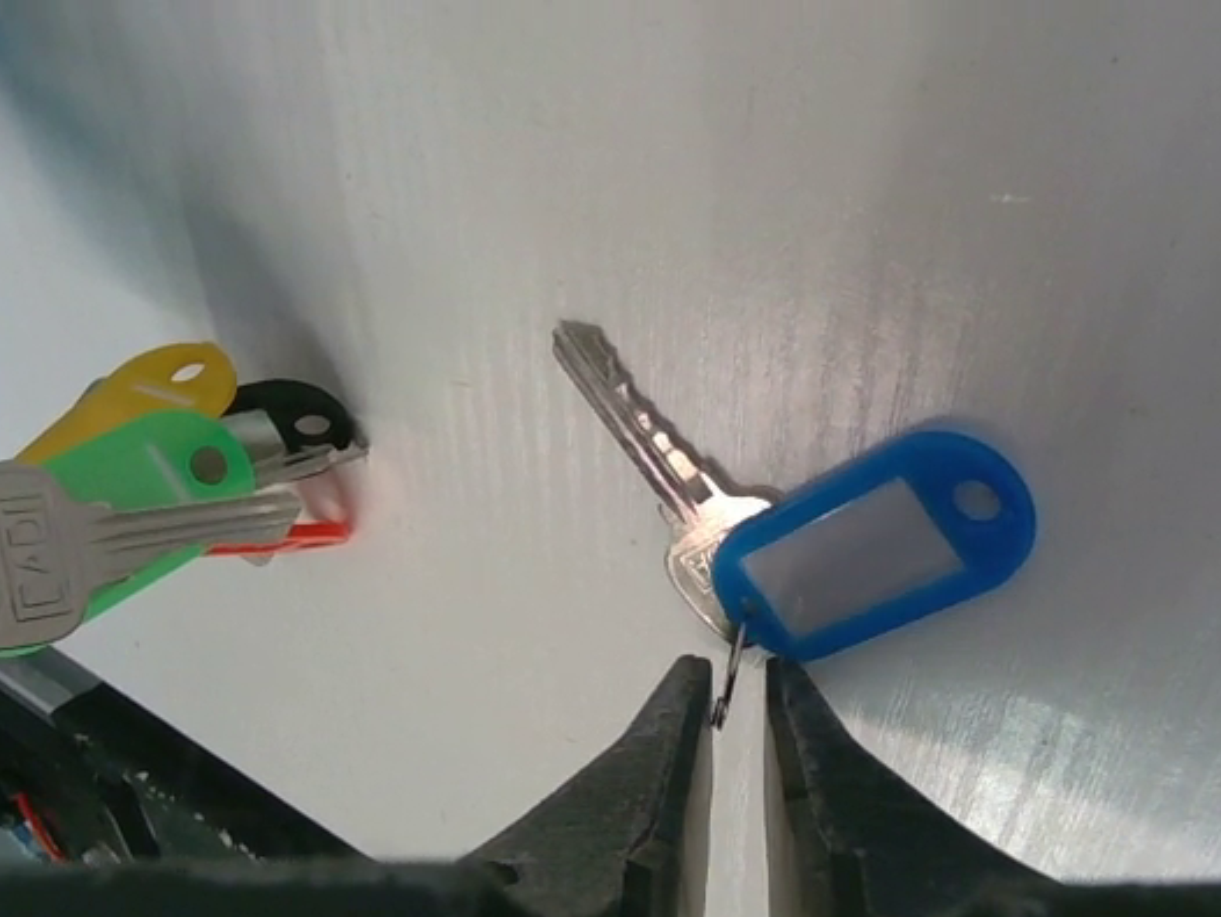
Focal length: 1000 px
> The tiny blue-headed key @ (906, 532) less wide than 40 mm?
yes
